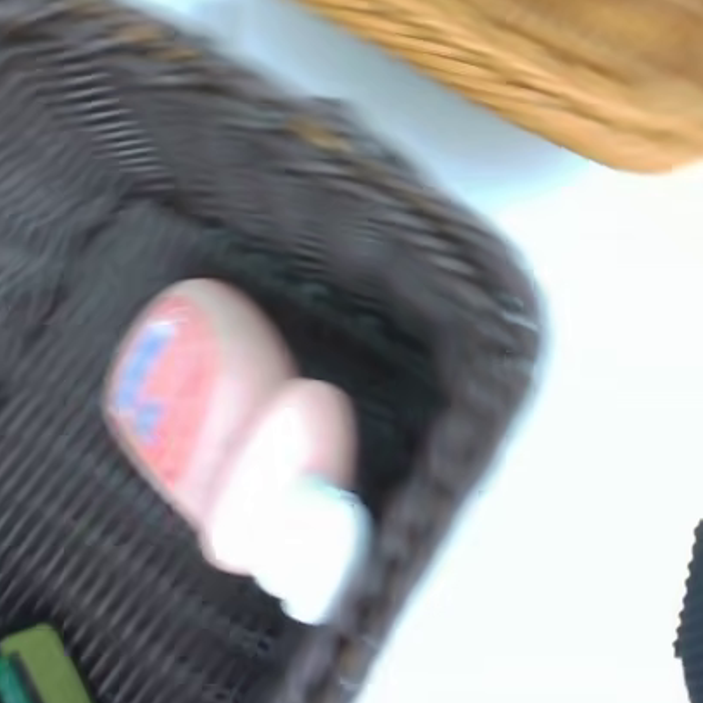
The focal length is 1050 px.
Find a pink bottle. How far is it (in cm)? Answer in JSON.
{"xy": [244, 443], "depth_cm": 26.7}
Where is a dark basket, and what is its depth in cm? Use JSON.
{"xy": [49, 158], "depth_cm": 33.4}
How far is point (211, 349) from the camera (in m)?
0.286
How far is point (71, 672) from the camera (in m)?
0.334
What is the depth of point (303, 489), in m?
0.254
